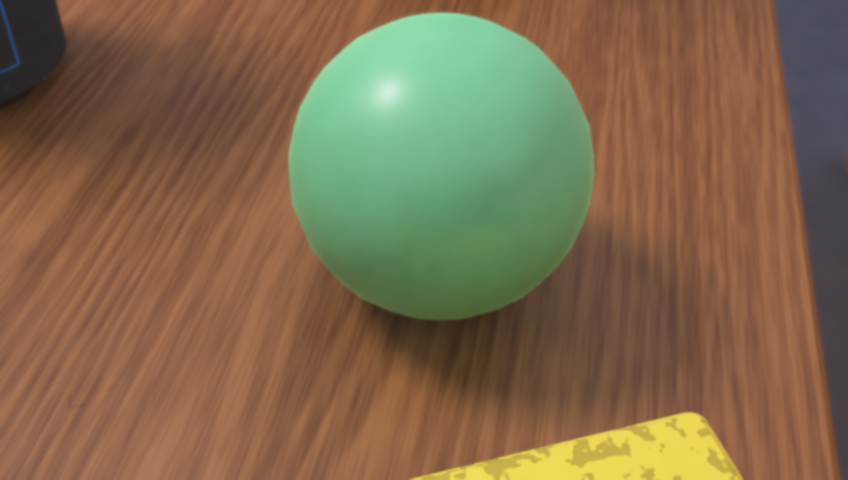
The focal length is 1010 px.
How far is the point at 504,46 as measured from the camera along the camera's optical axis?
0.661 ft

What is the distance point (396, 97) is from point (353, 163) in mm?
15

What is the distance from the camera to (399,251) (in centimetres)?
19.5

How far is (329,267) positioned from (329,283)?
3.0cm

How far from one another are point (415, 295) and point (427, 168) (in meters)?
0.029

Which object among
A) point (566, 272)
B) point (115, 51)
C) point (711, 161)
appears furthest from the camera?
point (115, 51)

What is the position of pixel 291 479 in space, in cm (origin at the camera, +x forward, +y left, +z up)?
(20.1, 2.6, -4.8)

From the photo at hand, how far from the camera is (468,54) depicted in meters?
0.196

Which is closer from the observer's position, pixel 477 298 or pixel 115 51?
pixel 477 298

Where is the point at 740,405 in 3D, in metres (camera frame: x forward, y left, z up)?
(0.216, -0.068, -0.036)

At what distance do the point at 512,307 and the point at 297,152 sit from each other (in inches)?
2.57

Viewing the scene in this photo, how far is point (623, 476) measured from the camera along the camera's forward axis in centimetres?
17.4

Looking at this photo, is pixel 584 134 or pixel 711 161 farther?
pixel 711 161

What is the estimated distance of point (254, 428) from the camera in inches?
8.29

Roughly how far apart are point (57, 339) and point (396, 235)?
0.289 ft

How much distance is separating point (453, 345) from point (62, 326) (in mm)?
90

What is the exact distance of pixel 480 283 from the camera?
0.201 m

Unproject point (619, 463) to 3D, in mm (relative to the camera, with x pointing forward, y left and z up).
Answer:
(176, -34, -39)

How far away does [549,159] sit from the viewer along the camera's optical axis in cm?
19.6

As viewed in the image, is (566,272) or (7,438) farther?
(566,272)

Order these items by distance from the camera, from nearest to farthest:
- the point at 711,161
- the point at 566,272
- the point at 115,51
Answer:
the point at 566,272, the point at 711,161, the point at 115,51

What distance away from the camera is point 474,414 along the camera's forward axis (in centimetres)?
21.4

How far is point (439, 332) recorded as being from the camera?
0.231 m
